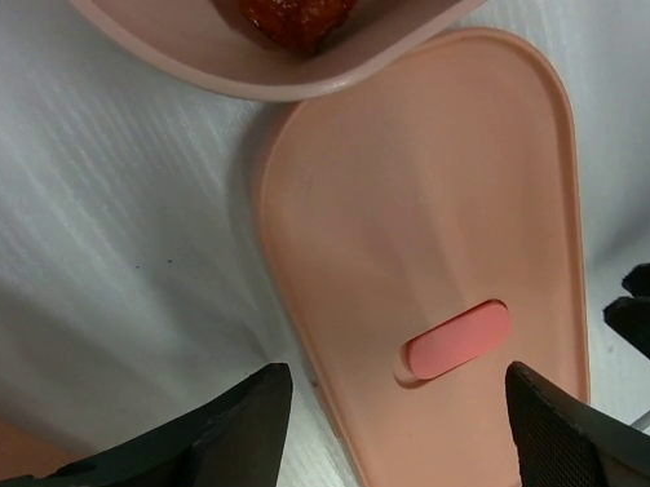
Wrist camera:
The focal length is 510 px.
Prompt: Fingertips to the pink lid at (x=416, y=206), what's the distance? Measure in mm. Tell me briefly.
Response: Roughly 52 millimetres.

